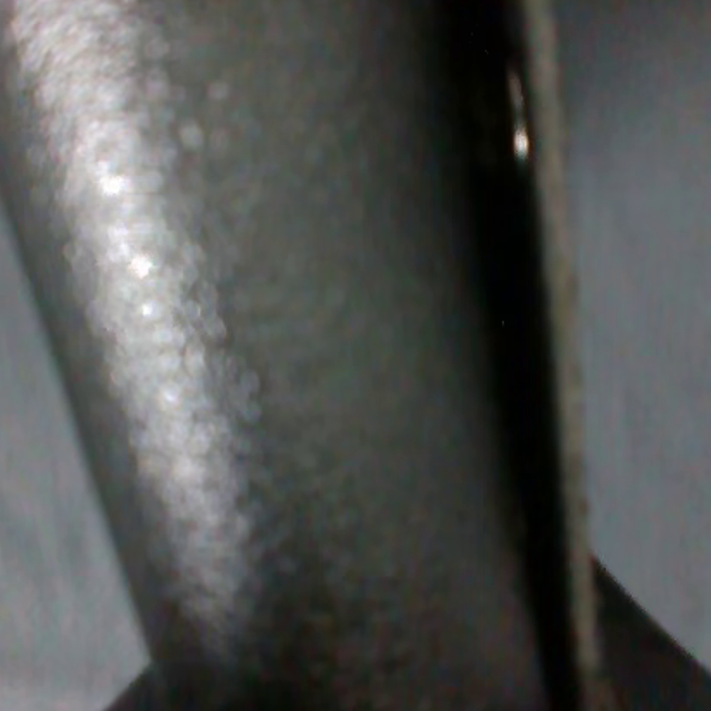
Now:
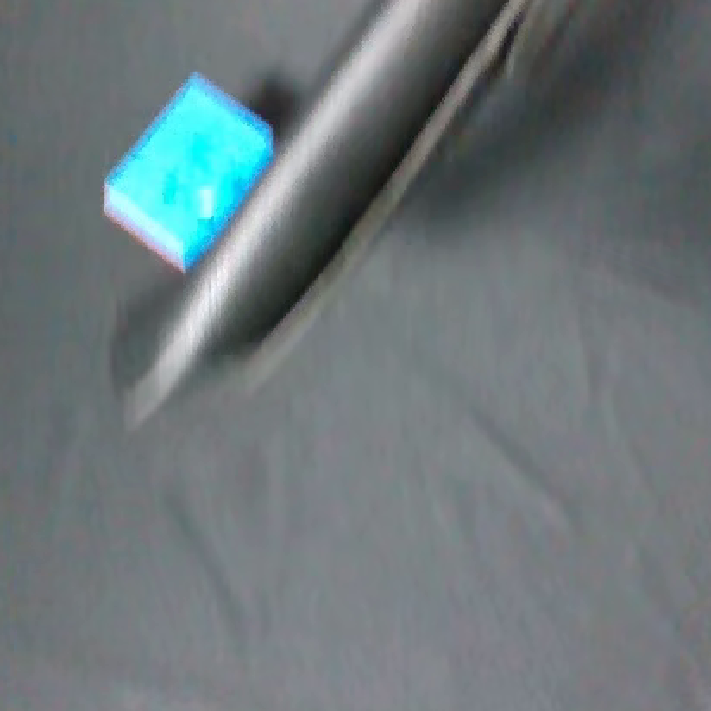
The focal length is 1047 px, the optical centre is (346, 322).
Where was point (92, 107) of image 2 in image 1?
out of view
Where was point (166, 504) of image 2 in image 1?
out of view
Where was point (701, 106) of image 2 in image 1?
out of view
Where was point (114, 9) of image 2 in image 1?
out of view
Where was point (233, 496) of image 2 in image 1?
out of view
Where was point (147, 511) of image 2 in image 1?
out of view
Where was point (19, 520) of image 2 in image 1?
out of view
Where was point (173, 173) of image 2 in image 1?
out of view
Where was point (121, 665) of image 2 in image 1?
out of view
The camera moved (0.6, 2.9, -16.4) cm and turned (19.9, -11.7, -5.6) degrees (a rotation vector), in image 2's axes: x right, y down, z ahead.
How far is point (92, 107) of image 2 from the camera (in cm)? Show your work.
Match in image 1: out of view, so can't triangulate
Depth by eye ≈ 45.7 cm
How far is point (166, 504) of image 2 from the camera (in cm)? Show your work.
Match in image 1: out of view, so can't triangulate
Depth by eye ≈ 41.9 cm
